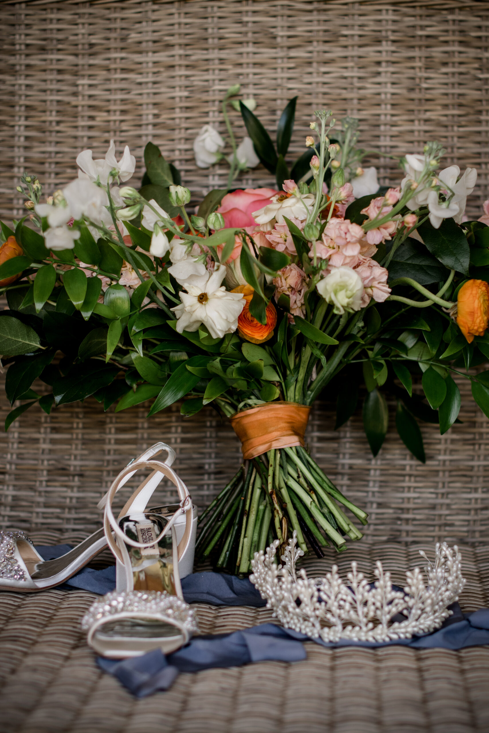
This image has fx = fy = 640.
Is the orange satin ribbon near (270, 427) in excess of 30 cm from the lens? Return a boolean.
true
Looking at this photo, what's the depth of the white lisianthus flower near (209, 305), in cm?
58.2 cm
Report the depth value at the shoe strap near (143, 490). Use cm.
66.1 cm
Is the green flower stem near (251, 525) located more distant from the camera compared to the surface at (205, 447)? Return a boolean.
false
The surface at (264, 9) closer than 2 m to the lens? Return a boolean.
true
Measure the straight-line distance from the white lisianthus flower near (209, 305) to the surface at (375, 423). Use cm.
30.0 cm
